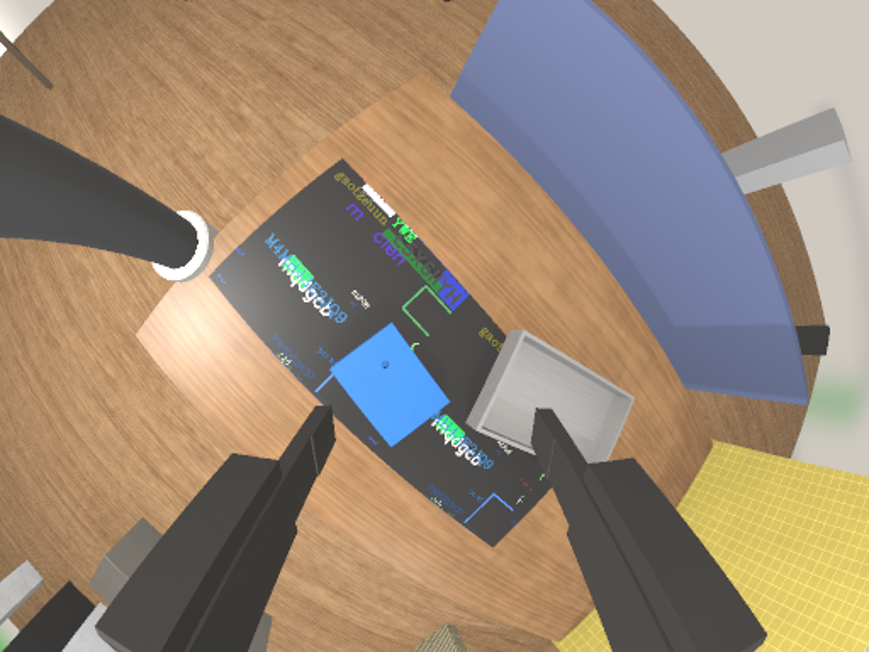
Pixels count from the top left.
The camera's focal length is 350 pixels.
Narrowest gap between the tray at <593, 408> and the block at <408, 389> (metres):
0.040
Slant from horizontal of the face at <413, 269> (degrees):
0
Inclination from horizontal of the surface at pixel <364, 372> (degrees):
0
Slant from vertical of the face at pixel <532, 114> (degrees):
0
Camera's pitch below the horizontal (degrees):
76
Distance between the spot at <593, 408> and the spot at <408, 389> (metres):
0.290
